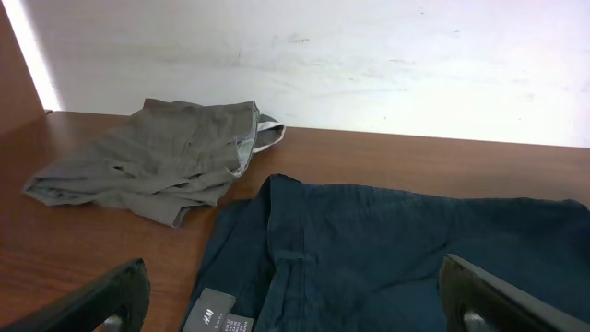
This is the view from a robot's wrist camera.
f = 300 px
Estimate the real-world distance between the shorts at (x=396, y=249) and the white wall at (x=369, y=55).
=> around 0.374 metres
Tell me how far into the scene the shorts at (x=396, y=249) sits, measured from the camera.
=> around 0.331 metres
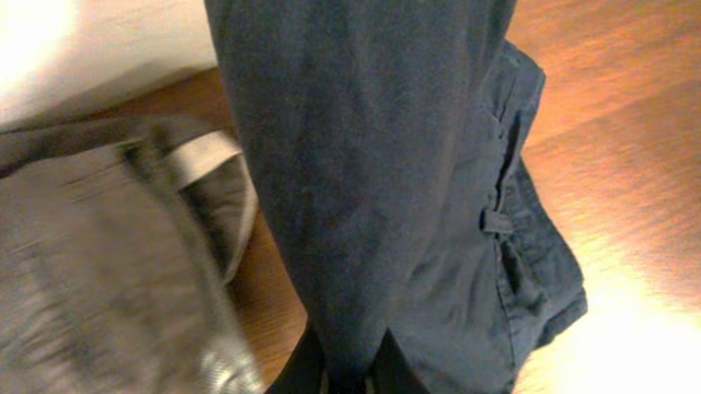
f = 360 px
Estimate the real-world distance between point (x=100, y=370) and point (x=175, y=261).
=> around 0.087 metres
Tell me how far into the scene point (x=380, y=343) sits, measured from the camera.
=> around 0.071 metres
